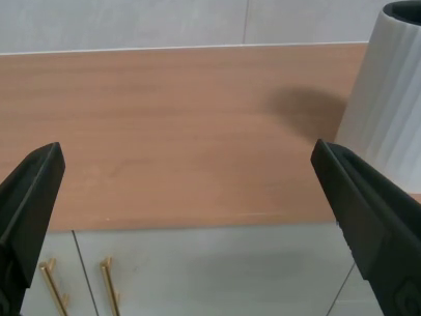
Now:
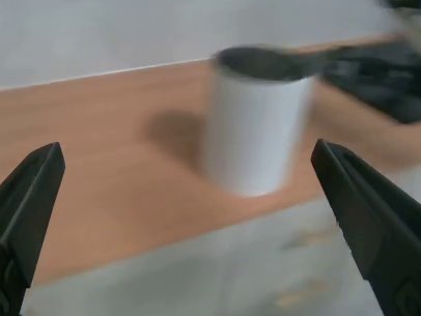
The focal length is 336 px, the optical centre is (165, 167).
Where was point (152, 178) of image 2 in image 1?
[272, 149]
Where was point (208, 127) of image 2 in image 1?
[357, 94]
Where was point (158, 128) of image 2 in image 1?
[284, 103]
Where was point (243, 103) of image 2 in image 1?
[420, 56]
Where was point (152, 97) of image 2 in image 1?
[282, 74]
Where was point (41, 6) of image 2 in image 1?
out of view
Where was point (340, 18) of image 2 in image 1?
out of view
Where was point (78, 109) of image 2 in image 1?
[200, 74]
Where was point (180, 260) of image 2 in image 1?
[287, 248]
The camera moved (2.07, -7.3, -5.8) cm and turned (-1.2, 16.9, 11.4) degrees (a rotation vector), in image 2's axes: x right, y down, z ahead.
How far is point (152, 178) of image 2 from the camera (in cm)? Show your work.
Match in image 1: (272, 149)
Lens distortion: small
Without the rotation = (272, 149) rotated by (1.2, -16.9, -11.4) degrees = (164, 133)
Parallax in y = 133 - 178 = -45 px
Pixels from centre = 133 - 167 = -34 px
Depth = (focal length * move down - pixels from centre * move ahead) / parallax = (336 * (-7.3) - (-34) * (-5.8)) / (-45) = (-2452.8 - 197.2) / (-45) = -2650 / (-45) = 58.9 cm
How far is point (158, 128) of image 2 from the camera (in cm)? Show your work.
Match in image 1: (284, 103)
Lens distortion: small
Without the rotation = (284, 103) rotated by (1.2, -16.9, -11.4) degrees = (166, 87)
Parallax in y = 87 - 128 = -41 px
Pixels from centre = 87 - 167 = -80 px
Depth = (focal length * move down - pixels from centre * move ahead) / parallax = (336 * (-7.3) - (-80) * (-5.8)) / (-41) = (-2452.8 - 464) / (-41) = -2916.8 / (-41) = 71.1 cm
